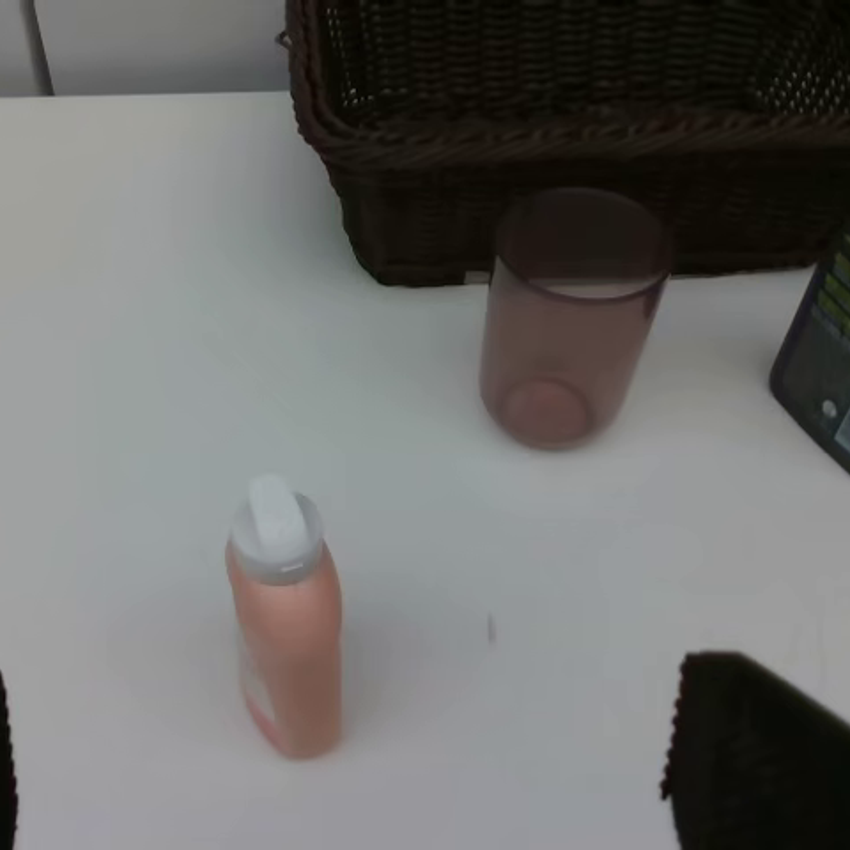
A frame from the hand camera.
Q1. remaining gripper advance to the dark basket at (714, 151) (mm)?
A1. 364

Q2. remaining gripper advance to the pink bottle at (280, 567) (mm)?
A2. 169

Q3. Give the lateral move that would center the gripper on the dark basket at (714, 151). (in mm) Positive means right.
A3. +168

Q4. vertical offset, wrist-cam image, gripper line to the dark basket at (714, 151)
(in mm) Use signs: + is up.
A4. +5

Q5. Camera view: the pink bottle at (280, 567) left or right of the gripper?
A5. left

